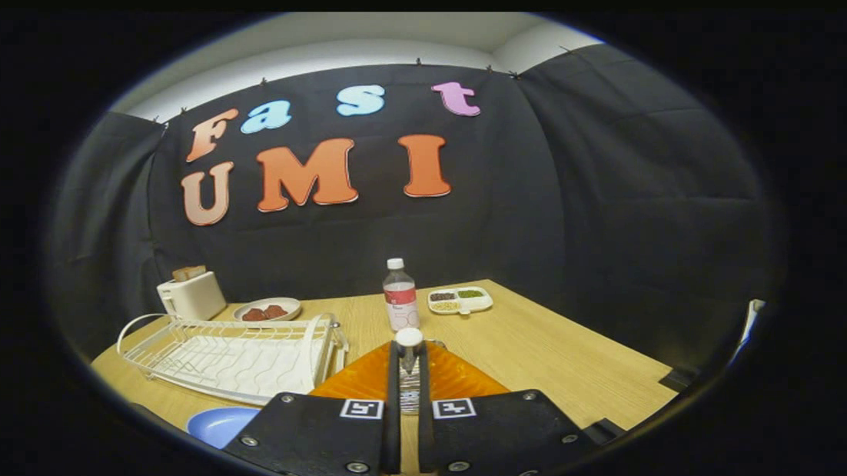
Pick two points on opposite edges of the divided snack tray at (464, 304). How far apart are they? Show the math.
Physical size ≈ 16.1 cm
Edges: (427, 300), (492, 300)
Apparent size = 492 - 427 = 65 px
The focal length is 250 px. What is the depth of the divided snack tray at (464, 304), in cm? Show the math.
Distance = focal length · physical size / apparent size = 250 · 16.1 / 65 = 61.9 cm
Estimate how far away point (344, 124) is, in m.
0.709
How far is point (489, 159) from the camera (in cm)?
75.7
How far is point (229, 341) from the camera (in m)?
0.415
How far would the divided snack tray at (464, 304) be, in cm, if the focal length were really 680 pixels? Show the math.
Distance = focal length · physical size / apparent size = 680 · 16.1 / 65 = 168.4 cm
